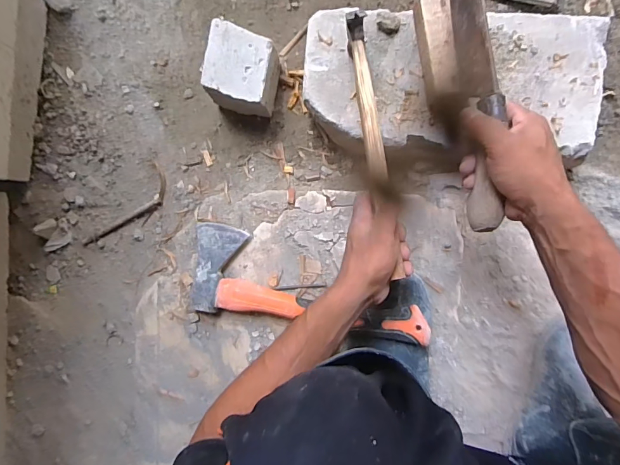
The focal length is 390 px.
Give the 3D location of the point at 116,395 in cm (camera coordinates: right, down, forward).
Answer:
(-34.5, 29.1, 70.0)

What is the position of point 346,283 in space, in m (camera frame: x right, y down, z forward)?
(0.040, 0.056, 0.434)

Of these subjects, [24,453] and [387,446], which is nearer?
[387,446]

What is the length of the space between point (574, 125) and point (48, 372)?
0.95 meters

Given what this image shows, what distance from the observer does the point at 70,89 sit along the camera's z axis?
2.378 ft

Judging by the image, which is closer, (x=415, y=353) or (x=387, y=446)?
(x=387, y=446)

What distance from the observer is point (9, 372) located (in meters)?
0.71

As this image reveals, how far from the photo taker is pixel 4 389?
70.7 cm

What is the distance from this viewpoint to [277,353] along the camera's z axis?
1.416ft

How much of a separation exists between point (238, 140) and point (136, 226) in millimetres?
241

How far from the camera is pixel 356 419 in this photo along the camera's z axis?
0.717 feet

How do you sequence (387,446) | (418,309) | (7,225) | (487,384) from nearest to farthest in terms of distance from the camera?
(387,446) < (418,309) < (487,384) < (7,225)

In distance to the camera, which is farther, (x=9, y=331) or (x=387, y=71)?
(x=9, y=331)

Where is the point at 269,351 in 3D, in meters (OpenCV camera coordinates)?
(-0.045, 0.133, 0.439)

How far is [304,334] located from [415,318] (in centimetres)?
18.3

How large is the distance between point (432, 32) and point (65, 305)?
75.6 centimetres

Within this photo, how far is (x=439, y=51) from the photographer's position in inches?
20.94

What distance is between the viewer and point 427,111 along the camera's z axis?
57.9 cm

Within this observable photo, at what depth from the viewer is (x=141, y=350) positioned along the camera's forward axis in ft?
2.27

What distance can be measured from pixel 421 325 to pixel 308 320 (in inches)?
7.25

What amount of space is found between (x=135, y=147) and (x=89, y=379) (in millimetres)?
427

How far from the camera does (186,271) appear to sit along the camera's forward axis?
67.3cm

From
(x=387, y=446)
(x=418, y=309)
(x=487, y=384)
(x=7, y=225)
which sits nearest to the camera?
(x=387, y=446)
